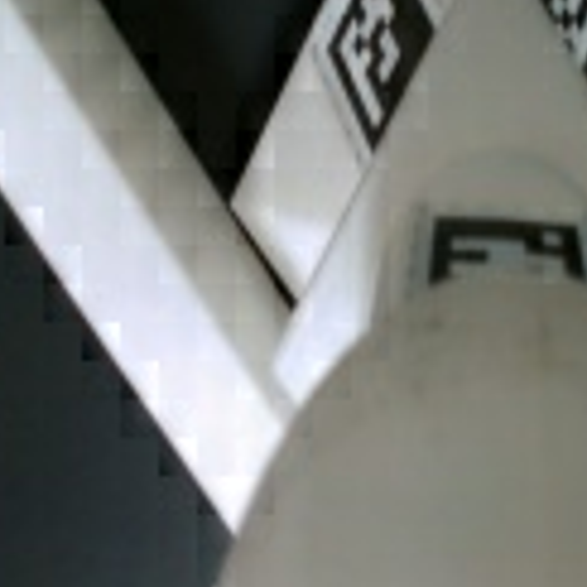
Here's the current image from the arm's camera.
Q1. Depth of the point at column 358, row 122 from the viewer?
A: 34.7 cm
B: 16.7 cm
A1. B

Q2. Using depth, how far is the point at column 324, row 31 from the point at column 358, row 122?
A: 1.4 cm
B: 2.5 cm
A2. A

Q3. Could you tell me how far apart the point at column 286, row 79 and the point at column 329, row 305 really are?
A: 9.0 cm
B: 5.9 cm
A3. B

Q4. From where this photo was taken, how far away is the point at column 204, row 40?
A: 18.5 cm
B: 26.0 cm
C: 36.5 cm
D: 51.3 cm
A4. A

